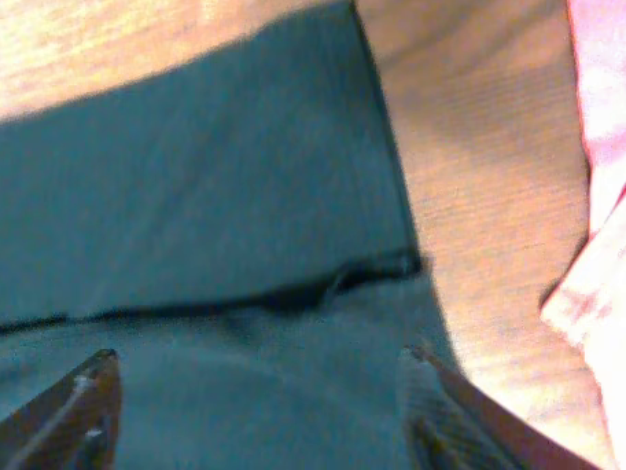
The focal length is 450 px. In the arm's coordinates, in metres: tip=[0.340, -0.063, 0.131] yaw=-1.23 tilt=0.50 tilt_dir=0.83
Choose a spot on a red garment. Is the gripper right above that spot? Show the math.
Red garment: at (622, 305)
Going straight down, the gripper lands at: (326, 291)
Error right in the picture ≈ 0.129 m
Error up in the picture ≈ 0.000 m
Picture right, in the arm's axes = (cos(yaw), sin(yaw)) = (cos(-1.23), sin(-1.23)) = (0.334, -0.942)
Picture up, in the arm's axes = (-sin(yaw), cos(yaw)) = (0.942, 0.334)
Move = error right × picture right + error up × picture up = 0.129 × (0.334, -0.942) + 0.000 × (0.942, 0.334) = (0.043, -0.122) m
Goal = tip + move = (0.340, -0.063) + (0.043, -0.122) = (0.383, -0.185) m
Length of the move = √(0.043² + (-0.122)²) = 0.129 m
Lined up (within 0.02 m)? 0.129 ≥ 0.02, so no
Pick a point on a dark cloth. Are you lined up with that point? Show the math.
Dark cloth: at (168, 223)
Going straight down, the gripper lands at: (326, 291)
Error right in the picture ≈ -0.089 m
Error up in the picture ≈ 0.035 m
Picture right, in the arm's axes = (cos(yaw), sin(yaw)) = (cos(-1.23), sin(-1.23)) = (0.334, -0.942)
Picture up, in the arm's axes = (-sin(yaw), cos(yaw)) = (0.942, 0.334)
Move = error right × picture right + error up × picture up = -0.089 × (0.334, -0.942) + 0.035 × (0.942, 0.334) = (0.003, 0.096) m
Goal = tip + move = (0.340, -0.063) + (0.003, 0.096) = (0.343, 0.033) m
Length of the move = √(0.003² + 0.096²) = 0.096 m
Lined up (within 0.02 m)? 0.096 ≥ 0.02, so no
